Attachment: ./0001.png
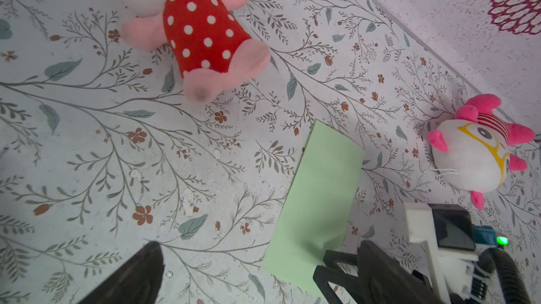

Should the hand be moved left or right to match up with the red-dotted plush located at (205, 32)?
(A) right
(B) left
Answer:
B
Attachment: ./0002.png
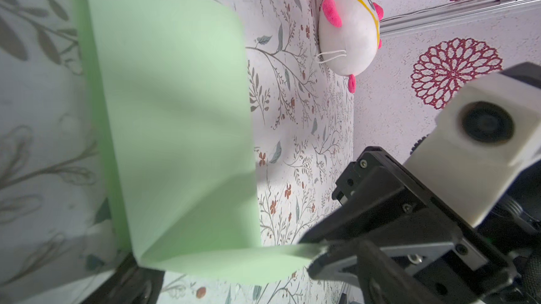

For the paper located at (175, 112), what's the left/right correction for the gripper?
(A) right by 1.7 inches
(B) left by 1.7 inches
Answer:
B
